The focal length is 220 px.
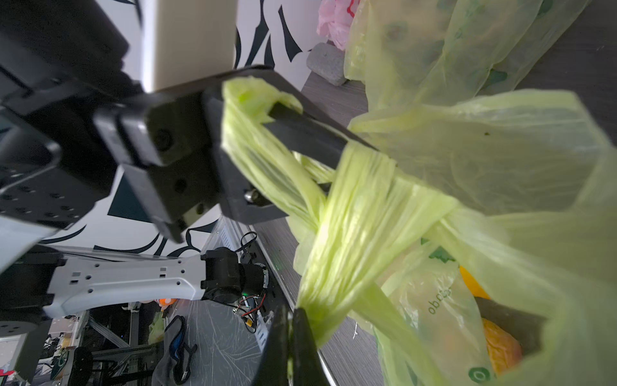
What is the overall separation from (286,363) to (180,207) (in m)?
0.07

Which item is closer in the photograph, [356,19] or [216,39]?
[216,39]

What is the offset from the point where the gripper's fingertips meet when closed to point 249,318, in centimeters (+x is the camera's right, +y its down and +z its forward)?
(-9.8, 18.6, 34.8)

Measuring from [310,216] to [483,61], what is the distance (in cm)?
34.3

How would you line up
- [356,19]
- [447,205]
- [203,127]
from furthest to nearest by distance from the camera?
[356,19]
[203,127]
[447,205]

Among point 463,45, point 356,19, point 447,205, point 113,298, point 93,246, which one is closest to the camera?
point 447,205

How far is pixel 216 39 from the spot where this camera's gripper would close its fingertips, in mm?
127

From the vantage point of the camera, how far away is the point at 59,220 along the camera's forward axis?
0.17 m

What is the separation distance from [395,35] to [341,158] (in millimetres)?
388

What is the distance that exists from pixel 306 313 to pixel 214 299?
388 millimetres

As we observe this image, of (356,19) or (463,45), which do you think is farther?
(356,19)

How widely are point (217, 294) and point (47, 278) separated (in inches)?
8.68

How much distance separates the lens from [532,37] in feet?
0.84

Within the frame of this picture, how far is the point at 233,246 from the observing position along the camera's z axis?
617 millimetres

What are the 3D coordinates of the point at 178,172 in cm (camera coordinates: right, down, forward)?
(-5.1, -0.9, 9.3)

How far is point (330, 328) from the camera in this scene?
0.09 meters

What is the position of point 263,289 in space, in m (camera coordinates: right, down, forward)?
(-0.073, 0.191, 0.470)

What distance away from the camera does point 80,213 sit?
0.17m

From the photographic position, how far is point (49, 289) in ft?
0.91

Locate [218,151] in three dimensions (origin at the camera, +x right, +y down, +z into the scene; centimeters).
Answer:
(-3.5, -1.8, 9.6)

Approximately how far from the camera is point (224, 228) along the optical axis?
687mm

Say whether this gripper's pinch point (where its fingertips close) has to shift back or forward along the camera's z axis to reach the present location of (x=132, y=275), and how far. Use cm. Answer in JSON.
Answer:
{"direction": "forward", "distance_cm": 23.5}

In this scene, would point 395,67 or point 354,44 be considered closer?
point 395,67

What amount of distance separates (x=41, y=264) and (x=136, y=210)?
1.058 ft

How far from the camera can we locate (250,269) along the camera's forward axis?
0.46 metres

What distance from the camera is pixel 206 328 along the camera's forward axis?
612 millimetres

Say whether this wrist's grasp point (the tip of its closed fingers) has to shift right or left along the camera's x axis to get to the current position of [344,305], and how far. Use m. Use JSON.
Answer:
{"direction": "right", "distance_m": 0.018}
